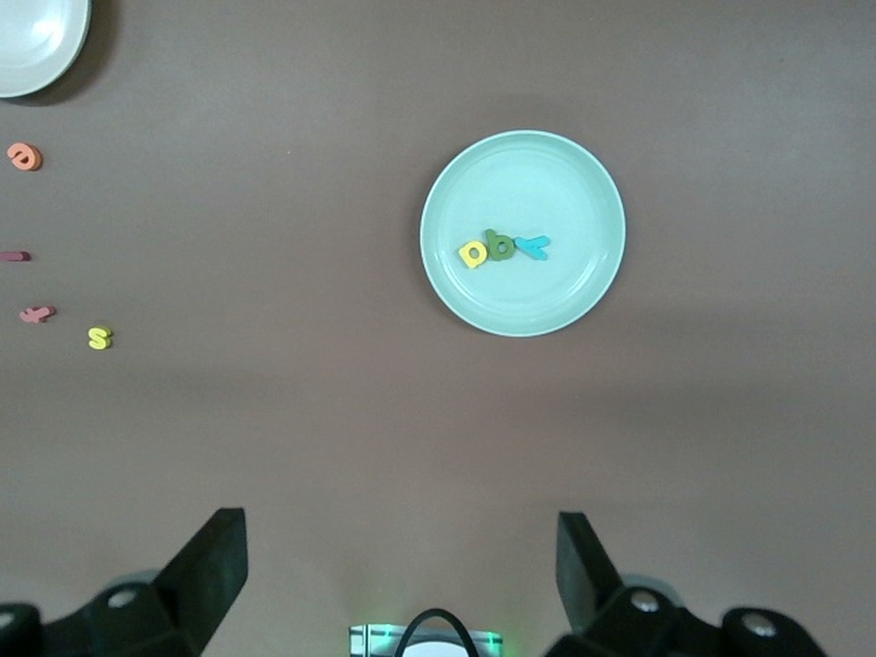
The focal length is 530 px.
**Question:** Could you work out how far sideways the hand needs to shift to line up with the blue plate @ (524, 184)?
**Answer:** 9.6 cm right

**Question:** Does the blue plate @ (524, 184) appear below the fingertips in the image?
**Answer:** no

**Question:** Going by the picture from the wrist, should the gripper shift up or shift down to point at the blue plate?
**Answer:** up

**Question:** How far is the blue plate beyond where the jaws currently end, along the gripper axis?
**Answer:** 37.6 cm

